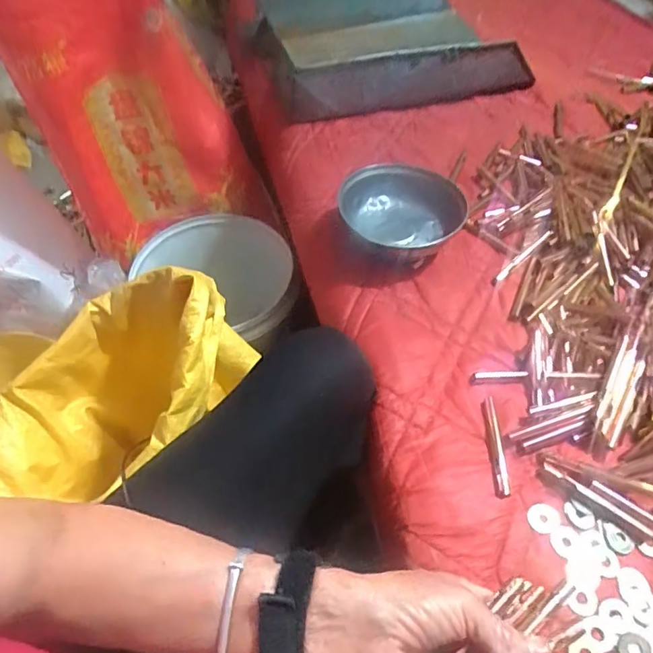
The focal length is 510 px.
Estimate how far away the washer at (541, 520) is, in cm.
40.9
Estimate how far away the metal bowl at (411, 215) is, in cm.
58.6
